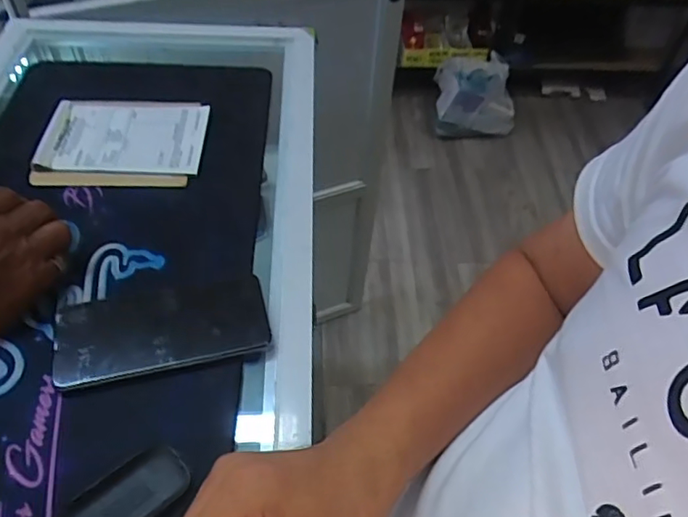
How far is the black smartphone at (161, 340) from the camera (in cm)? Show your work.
Edge pixels: (53, 351), (265, 308)
Real size across the view ~ 18.1 cm
Size in pixels = sqrt((265 - 53)**2 + (351 - 308)**2) = 216 px
Focal length ~ 560 px
Depth = focal length * real size / size in pixels = 560 * 18.1 / 216 = 46.9 cm
